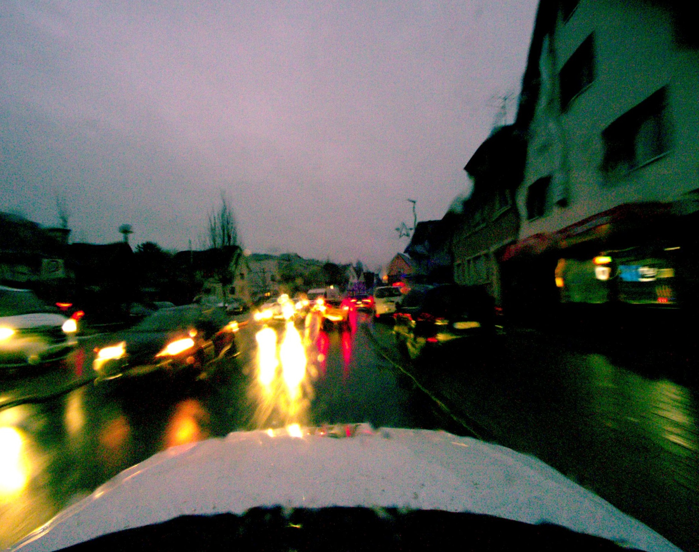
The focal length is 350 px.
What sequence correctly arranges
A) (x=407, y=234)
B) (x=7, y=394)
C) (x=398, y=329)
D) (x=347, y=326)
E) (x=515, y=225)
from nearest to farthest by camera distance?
(x=7, y=394) → (x=398, y=329) → (x=515, y=225) → (x=347, y=326) → (x=407, y=234)

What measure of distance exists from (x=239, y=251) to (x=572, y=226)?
18.2 m

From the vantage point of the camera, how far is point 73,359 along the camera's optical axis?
7681mm

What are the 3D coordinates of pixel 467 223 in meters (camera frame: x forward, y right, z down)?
(22.89, 7.36, -3.25)

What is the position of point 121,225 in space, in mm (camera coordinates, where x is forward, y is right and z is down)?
(16424, -10980, -2374)

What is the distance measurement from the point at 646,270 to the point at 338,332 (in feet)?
39.6

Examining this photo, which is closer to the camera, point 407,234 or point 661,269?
point 661,269

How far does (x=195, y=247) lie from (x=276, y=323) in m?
7.18

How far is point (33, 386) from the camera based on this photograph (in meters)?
6.55

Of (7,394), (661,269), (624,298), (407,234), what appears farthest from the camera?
(407,234)

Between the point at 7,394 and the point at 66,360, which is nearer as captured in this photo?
the point at 7,394

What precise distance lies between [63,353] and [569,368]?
10.6m

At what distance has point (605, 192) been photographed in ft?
30.1

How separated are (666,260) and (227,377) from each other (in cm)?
915

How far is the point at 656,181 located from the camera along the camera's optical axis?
25.1ft

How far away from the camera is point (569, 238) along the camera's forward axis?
961 centimetres

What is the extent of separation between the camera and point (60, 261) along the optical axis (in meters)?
15.5

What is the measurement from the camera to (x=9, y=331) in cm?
690

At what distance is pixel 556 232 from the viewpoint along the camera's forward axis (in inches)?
384

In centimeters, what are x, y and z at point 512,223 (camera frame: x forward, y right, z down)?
(1543, 682, -218)

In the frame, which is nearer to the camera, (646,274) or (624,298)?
(646,274)

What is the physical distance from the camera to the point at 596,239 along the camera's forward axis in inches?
379

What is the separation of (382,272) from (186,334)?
1177 inches
